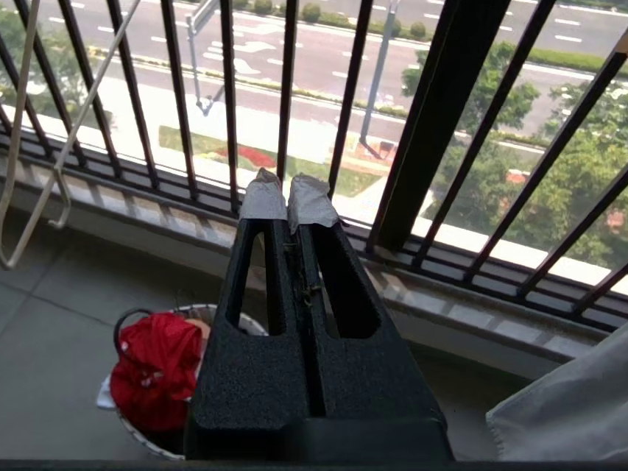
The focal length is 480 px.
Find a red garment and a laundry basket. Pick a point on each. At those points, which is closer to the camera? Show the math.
Red garment: pixel (155, 369), depth ~ 97.0 cm
Laundry basket: pixel (201, 311), depth ~ 115.2 cm
Depths: 97.0 < 115.2
Closer: red garment
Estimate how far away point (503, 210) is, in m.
1.033
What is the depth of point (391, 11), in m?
0.790
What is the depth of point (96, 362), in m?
1.405
